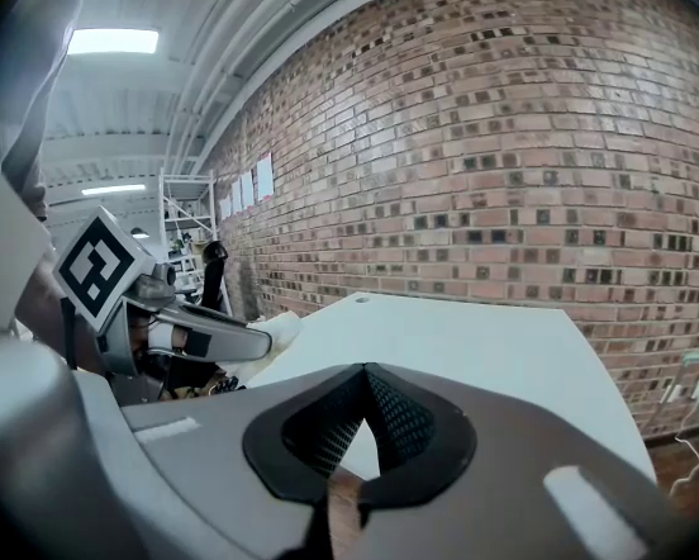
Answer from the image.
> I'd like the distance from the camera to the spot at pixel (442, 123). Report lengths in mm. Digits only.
494
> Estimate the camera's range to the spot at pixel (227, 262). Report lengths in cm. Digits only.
199.1
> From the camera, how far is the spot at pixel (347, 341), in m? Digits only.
0.467
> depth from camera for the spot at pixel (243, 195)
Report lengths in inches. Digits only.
57.2
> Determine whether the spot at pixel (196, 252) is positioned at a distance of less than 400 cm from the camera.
Yes
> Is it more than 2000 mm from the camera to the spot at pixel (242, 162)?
No
